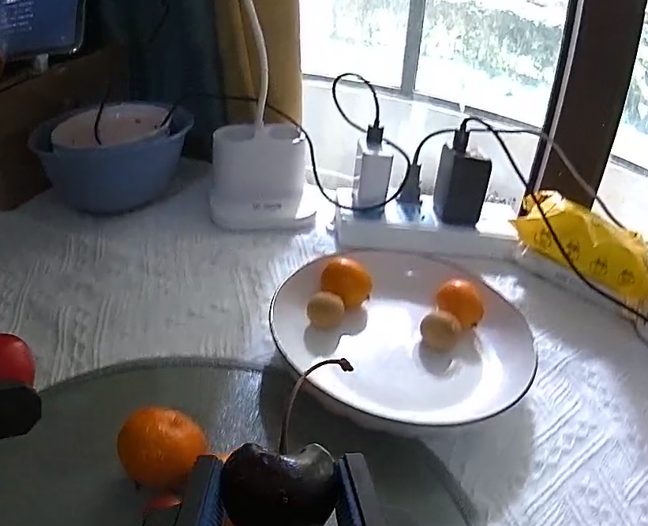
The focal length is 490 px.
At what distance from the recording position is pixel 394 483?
23.9 cm

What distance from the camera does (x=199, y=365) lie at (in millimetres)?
298

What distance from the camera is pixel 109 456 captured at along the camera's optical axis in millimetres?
231

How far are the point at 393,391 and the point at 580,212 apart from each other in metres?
0.251

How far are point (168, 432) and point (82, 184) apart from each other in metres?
0.293

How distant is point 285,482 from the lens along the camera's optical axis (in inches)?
3.95

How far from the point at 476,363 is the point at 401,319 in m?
0.064

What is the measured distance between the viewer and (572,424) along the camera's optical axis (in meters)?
0.283

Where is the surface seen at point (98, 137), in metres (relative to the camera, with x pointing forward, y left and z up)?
(0.471, 0.236, 0.142)

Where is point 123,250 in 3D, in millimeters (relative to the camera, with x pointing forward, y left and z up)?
(399, 173, 15)

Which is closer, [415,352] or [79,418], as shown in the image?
[79,418]

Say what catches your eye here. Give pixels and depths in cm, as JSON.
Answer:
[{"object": "leftover orange mandarin", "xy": [161, 445], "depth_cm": 20.5}]

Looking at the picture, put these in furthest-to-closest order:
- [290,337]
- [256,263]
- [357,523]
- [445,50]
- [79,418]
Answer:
[445,50] > [256,263] > [290,337] > [79,418] > [357,523]

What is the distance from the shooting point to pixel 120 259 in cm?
38.6

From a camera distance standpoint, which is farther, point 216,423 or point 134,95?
point 134,95

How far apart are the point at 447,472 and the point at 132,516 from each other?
17.1 cm

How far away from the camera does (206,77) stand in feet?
1.613

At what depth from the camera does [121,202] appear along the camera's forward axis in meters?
0.435
